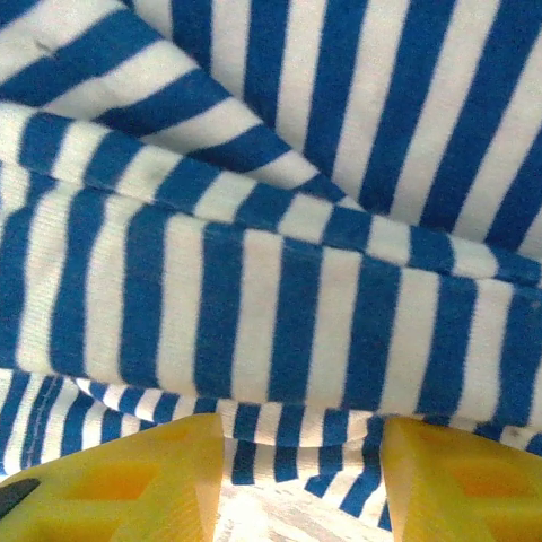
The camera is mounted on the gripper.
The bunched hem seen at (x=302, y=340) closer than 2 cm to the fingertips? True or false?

false

